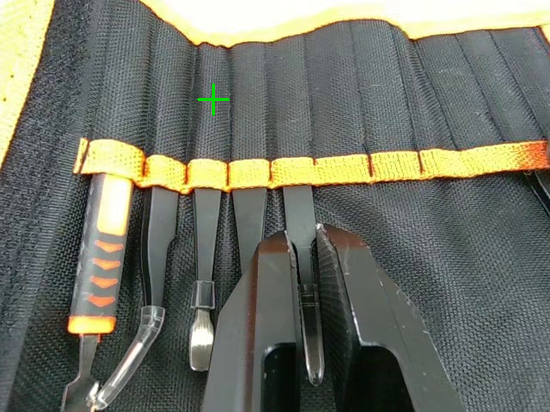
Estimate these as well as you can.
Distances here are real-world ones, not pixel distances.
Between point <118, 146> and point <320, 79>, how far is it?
7.2 cm
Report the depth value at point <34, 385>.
7.3 cm
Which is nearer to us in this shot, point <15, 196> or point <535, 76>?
point <15, 196>
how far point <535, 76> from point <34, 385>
17.6 cm
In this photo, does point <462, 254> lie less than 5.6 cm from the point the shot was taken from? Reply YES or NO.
NO
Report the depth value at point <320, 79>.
12.1 cm
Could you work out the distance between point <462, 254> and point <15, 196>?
12.3 cm
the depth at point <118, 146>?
10.0 cm
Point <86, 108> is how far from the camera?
9.8 cm
